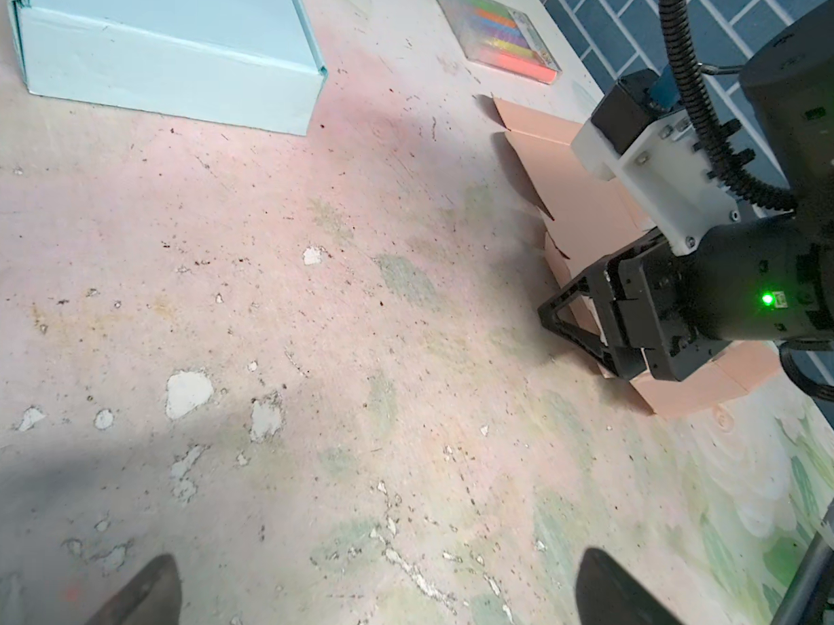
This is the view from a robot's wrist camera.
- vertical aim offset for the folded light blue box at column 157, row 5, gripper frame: up by 0.113 m
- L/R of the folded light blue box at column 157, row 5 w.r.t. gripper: left
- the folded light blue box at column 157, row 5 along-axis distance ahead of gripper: 0.215 m
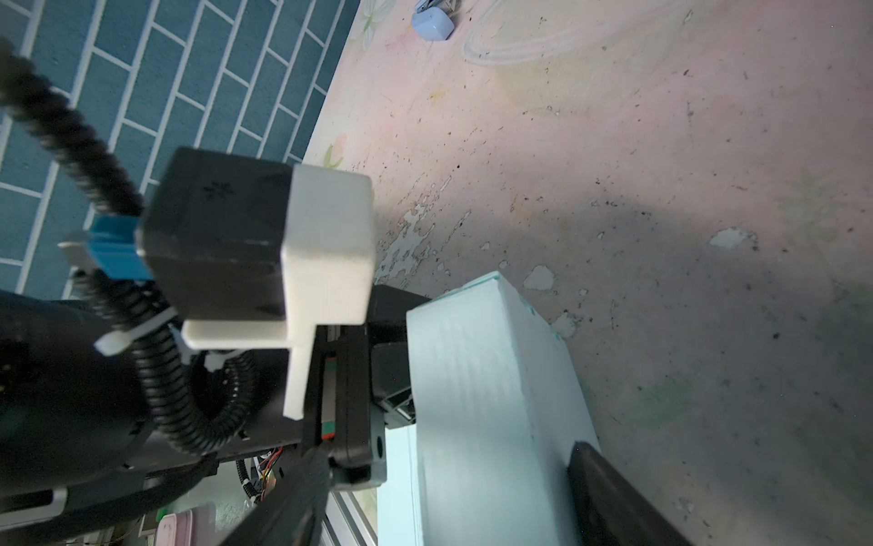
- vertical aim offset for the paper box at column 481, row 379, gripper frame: up by 0.019 m
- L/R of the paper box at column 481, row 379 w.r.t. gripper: right
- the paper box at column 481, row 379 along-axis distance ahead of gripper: 0.013 m
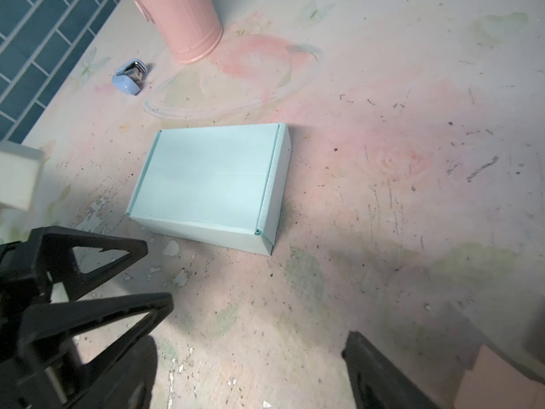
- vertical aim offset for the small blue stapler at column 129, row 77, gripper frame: up by 0.103 m
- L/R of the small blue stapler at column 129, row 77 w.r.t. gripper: left
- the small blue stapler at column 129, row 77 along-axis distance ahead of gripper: 0.367 m
